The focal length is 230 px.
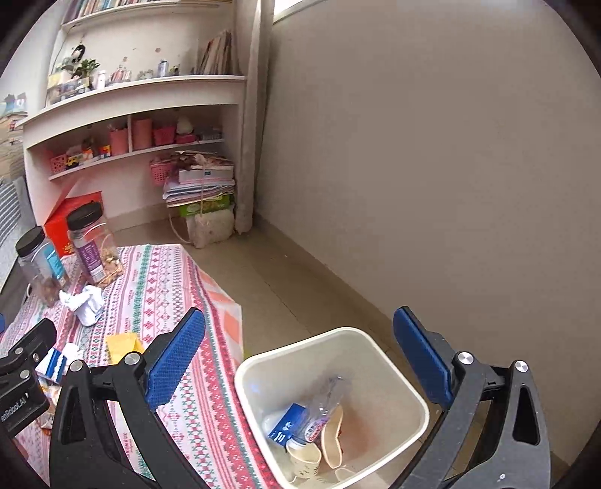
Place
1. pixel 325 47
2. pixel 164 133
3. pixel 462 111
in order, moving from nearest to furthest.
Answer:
pixel 462 111, pixel 325 47, pixel 164 133

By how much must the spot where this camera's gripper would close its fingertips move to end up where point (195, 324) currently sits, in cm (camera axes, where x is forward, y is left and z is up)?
(-3.3, 5.0, 0.0)

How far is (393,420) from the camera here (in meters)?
0.28

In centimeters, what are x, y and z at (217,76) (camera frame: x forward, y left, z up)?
(65.4, 31.2, 63.5)

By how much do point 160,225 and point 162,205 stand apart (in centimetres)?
12.6

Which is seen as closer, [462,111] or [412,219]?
[462,111]

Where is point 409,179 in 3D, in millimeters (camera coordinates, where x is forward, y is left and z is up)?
(492, -259, 156)

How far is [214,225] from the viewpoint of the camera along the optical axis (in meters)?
0.98

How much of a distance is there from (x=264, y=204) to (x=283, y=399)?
87.4cm

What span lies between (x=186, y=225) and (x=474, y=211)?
3.682 ft

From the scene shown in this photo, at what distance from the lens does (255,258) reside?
3.194 feet

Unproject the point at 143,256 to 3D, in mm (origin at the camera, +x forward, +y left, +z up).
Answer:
(468, 382, -26)

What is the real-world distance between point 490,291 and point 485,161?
273 mm

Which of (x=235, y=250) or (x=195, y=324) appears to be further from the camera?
(x=235, y=250)

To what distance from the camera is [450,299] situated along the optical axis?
1.496ft

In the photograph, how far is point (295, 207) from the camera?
893 millimetres

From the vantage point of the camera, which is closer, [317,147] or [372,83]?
[372,83]

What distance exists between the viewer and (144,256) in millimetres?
469

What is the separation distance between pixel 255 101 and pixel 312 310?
0.84m

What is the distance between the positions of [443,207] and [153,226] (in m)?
1.33

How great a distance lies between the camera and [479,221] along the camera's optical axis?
0.37 metres

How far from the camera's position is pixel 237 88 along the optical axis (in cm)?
76.8

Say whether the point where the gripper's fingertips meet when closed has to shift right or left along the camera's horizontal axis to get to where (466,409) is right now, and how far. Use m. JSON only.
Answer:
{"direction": "right", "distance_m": 0.046}

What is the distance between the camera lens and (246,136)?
0.88 meters

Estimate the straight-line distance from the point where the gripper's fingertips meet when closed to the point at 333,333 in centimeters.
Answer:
26.1

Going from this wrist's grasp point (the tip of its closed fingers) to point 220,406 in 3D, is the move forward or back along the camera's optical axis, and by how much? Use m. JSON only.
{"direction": "forward", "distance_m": 0.103}

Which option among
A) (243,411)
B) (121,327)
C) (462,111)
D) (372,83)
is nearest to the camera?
(243,411)
